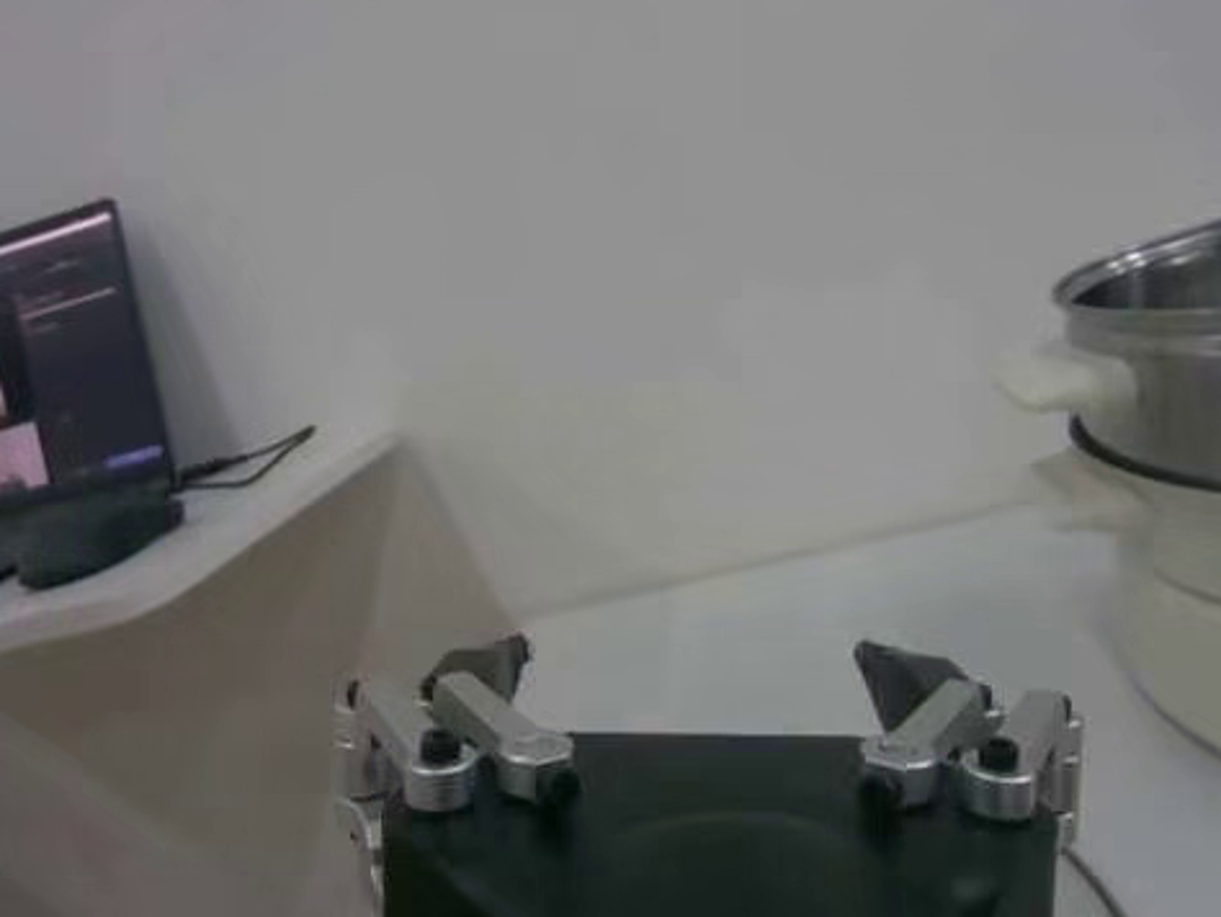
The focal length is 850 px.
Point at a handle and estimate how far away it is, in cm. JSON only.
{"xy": [1062, 379], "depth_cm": 37.4}
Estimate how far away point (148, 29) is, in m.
0.720
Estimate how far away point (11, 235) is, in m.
0.750
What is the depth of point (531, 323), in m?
0.738
